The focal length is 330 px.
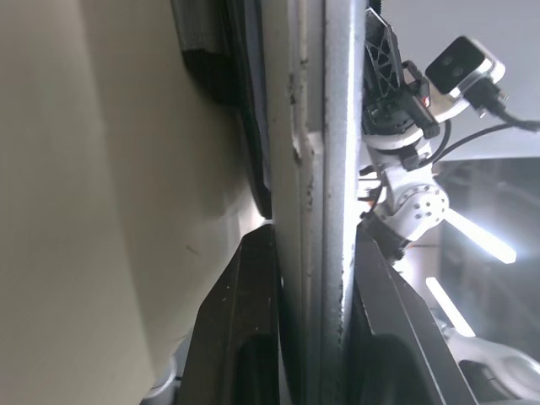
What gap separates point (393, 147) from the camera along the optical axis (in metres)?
0.296

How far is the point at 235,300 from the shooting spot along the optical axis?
6.3 centimetres

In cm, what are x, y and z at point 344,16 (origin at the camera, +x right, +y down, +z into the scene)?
(1.1, -2.8, 5.0)

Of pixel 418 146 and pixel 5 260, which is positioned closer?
pixel 5 260

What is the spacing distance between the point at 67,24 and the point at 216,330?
8.2 centimetres

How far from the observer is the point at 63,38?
80mm

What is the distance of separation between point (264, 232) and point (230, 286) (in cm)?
1.9

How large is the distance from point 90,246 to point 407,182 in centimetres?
31.4

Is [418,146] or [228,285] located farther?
[418,146]

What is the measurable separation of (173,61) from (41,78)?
0.236 feet

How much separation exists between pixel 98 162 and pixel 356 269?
73 mm

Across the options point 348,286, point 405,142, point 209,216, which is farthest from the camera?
point 405,142

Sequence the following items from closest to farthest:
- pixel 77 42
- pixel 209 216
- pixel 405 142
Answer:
1. pixel 77 42
2. pixel 209 216
3. pixel 405 142

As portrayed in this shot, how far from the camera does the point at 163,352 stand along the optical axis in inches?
4.69

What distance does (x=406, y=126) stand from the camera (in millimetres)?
274

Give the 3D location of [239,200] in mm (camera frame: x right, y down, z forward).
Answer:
(-21, -1, 224)

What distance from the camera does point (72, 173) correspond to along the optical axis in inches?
3.23

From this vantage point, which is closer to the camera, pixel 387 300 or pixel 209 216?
pixel 387 300

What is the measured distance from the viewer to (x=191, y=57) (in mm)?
147

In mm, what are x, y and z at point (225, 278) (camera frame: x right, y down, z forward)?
(-9, 16, 69)

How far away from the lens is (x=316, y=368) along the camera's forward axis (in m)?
0.061

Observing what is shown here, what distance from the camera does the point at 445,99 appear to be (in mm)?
291
